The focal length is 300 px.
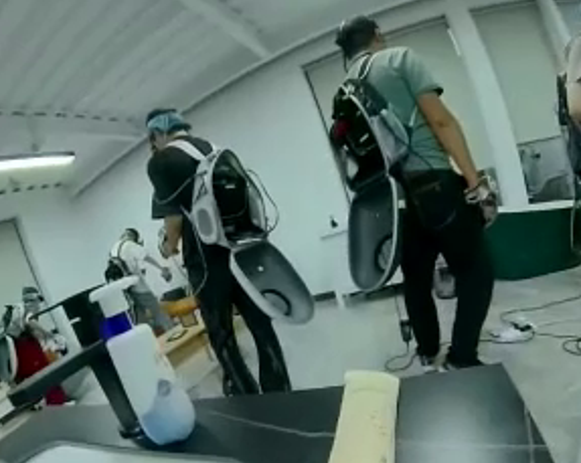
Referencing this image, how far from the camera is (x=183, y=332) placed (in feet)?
7.052

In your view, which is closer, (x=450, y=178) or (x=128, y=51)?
(x=450, y=178)

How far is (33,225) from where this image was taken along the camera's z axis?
3829mm

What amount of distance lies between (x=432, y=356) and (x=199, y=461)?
157.0 cm

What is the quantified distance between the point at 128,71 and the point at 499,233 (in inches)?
141.46

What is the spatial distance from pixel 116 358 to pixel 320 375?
1866mm

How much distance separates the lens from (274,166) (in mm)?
3458

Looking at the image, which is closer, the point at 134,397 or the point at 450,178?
the point at 134,397

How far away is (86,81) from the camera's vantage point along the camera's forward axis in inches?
101.57

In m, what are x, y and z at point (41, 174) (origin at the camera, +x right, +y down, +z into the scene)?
(-3.428, -0.991, 3.743)

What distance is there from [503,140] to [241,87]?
2.711 m

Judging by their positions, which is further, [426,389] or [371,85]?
[371,85]

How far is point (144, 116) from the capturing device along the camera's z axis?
148.58 inches

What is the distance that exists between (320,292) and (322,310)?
0.308 metres

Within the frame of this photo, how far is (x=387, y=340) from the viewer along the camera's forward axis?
2.065 meters

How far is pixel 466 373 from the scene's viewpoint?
0.768 ft

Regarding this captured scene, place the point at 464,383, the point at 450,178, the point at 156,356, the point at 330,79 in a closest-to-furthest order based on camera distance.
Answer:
the point at 464,383 < the point at 156,356 < the point at 450,178 < the point at 330,79

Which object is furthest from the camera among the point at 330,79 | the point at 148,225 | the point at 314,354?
the point at 148,225

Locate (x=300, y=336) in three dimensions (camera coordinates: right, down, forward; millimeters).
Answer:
(94, 930, 2633)

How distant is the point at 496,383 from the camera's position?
20.7 cm

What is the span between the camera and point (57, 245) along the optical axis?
13.317ft

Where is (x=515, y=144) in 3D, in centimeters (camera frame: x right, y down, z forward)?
(208.8, -93.0, 264.3)

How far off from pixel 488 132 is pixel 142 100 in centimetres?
358.4
